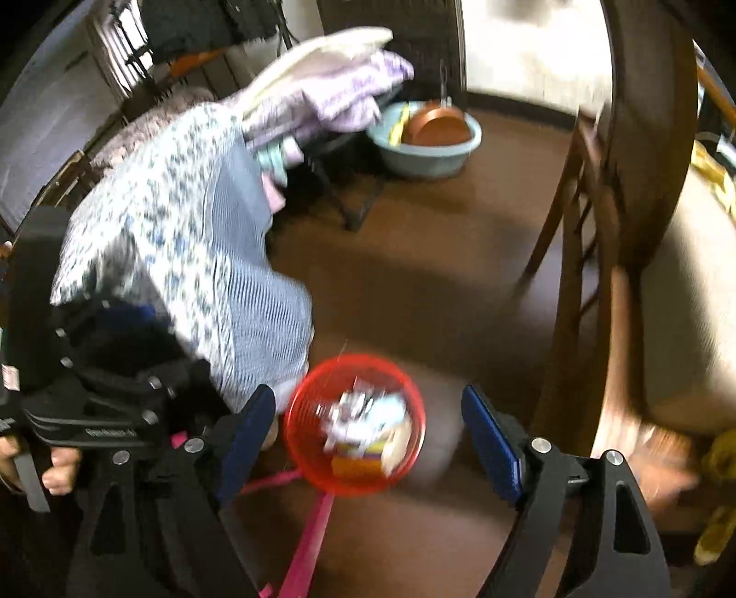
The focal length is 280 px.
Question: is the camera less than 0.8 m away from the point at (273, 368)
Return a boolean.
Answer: True

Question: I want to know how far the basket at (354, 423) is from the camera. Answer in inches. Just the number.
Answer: 16.7

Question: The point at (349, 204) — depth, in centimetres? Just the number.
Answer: 87.5

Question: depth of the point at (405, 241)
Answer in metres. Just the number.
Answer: 0.762

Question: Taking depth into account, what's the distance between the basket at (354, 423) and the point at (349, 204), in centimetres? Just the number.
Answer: 69.6

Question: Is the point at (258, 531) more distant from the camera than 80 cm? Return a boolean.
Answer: False

